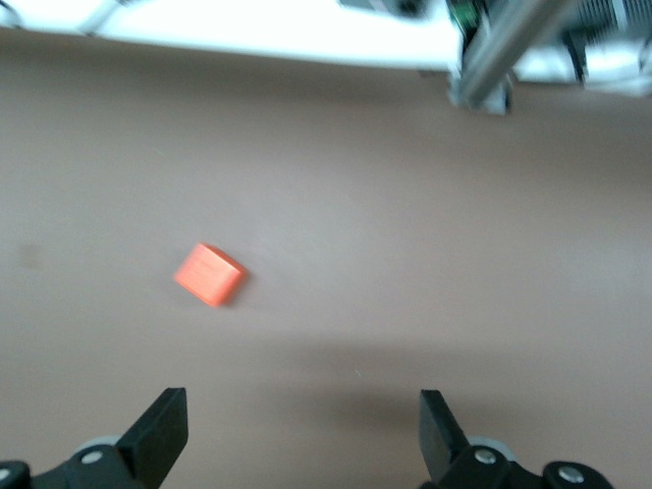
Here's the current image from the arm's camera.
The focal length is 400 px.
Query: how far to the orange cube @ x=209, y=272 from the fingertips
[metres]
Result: 0.286
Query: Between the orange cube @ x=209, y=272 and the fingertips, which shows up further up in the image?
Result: the orange cube @ x=209, y=272
